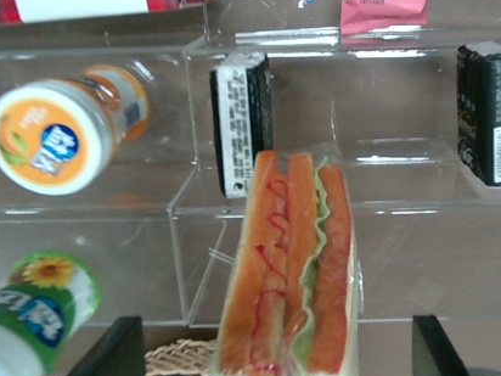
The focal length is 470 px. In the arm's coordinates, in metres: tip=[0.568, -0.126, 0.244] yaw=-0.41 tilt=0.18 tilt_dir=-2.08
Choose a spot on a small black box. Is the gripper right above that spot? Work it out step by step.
Small black box: at (494, 71)
Spot straight below the gripper: (289, 261)
Error right in the picture ≈ 0.101 m
Error up in the picture ≈ 0.067 m
Picture right, in the arm's axes = (cos(yaw), sin(yaw)) = (cos(-0.41), sin(-0.41)) = (0.917, -0.399)
Picture up, in the arm's axes = (-sin(yaw), cos(yaw)) = (0.399, 0.917)
Move = error right × picture right + error up × picture up = 0.101 × (0.917, -0.399) + 0.067 × (0.399, 0.917) = (0.119, 0.021) m
Target = tip + move = (0.568, -0.126) + (0.119, 0.021) = (0.687, -0.105) m
Distance to move = √(0.119² + 0.021²) = 0.121 m
Lined up (within 0.02 m)? 0.121 ≥ 0.02, so no
